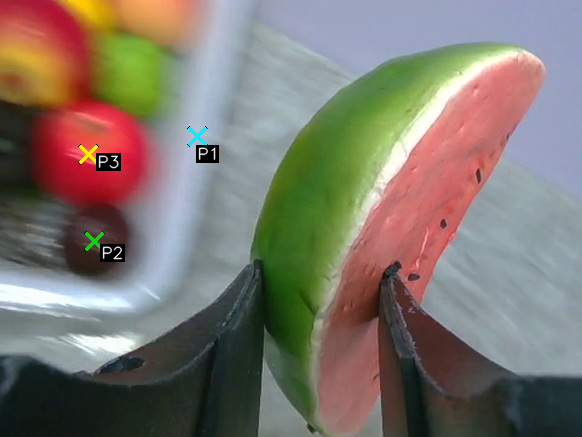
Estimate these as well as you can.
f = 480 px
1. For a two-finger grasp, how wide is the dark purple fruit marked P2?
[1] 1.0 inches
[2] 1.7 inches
2
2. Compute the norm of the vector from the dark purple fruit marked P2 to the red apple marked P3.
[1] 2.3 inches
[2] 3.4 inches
1
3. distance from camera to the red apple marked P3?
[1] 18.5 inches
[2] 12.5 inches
2
